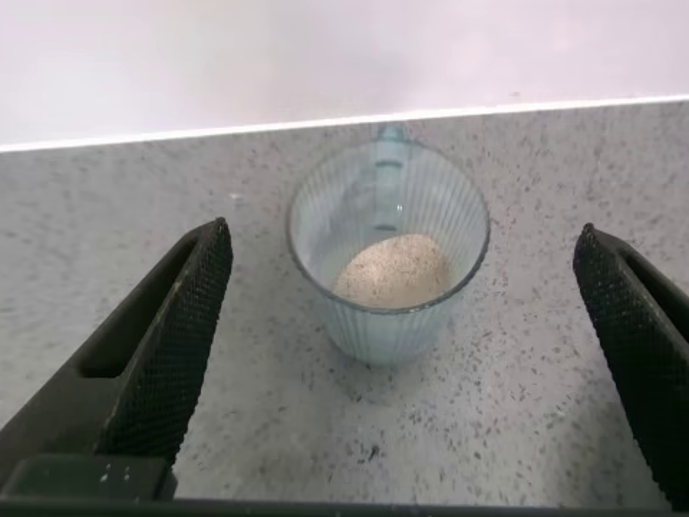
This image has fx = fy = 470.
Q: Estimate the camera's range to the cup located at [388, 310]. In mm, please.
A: Approximately 177 millimetres.
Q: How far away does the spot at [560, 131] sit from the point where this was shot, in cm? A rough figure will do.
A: Approximately 34 centimetres.
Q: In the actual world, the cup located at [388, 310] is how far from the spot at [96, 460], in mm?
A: Approximately 125 millimetres.
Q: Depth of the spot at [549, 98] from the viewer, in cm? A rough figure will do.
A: Approximately 35 centimetres.
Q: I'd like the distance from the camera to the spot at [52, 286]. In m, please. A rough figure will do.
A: Approximately 0.31 metres.
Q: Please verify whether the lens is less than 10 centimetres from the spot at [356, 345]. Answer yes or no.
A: No.
